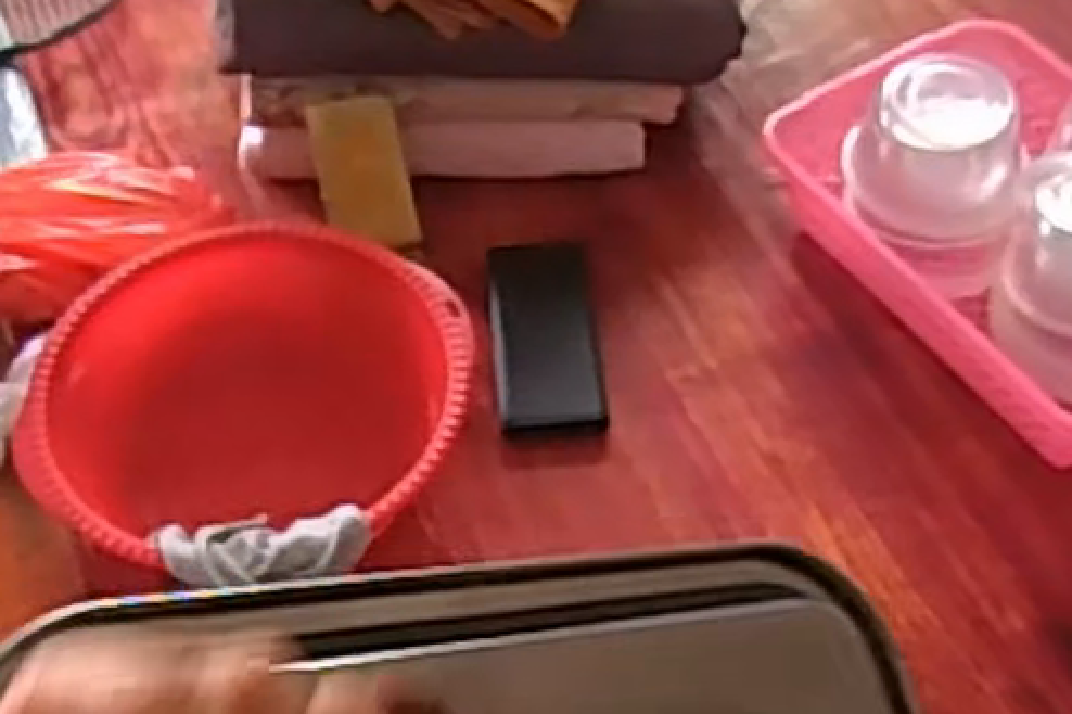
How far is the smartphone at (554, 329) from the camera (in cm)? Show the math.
Edge pixels: (533, 242), (555, 437)
Physical size across the view ≈ 12.2 cm
Size in pixels = √((555 - 533)² + (437 - 242)²) = 196 px
Focal length ≈ 1630 px
Distance = focal length · physical size / size in pixels = 1630 · 12.2 / 196 = 101.5 cm
